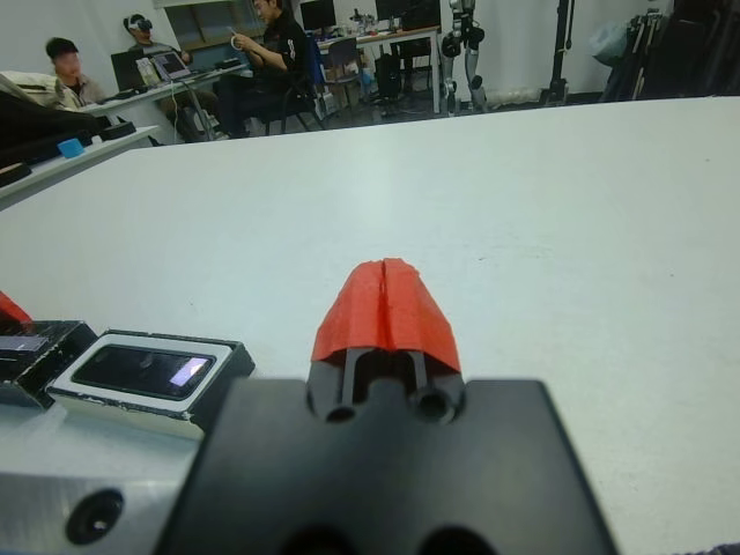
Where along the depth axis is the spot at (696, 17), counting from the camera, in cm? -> 134.6
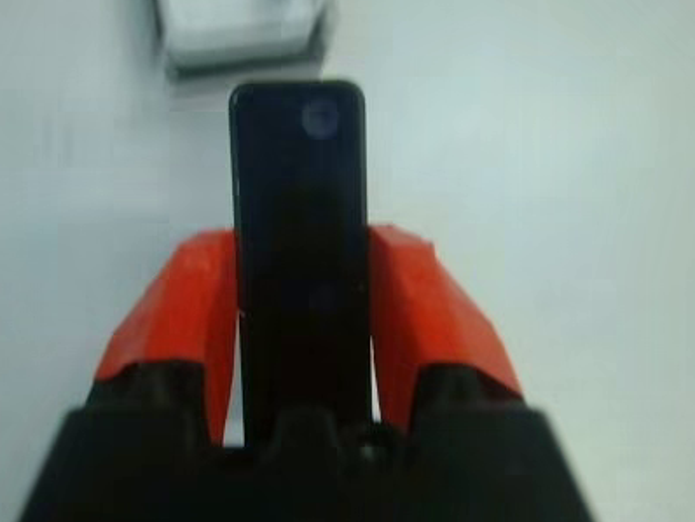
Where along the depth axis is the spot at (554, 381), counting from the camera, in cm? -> 17.7
